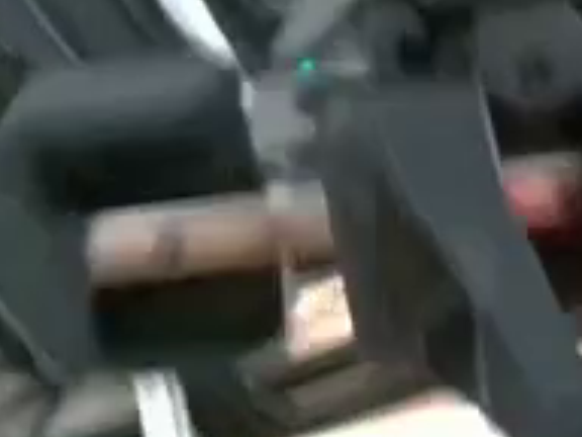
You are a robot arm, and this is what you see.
Input: Which lies at a shorter distance from the camera: pixel (19, 244) or pixel (565, 62)?
(A) pixel (565, 62)
(B) pixel (19, 244)
Output: (A) pixel (565, 62)
Input: From the camera, how far is pixel (559, 25)?
(A) 170 mm
(B) 82 mm
Output: (A) 170 mm
Input: Pixel (528, 138) — depth?
(A) 306 mm
(B) 167 mm
Output: (B) 167 mm
Input: What distance is pixel (471, 368) from the camera at?
(A) 95 mm
(B) 216 mm
(C) 143 mm
Output: (C) 143 mm
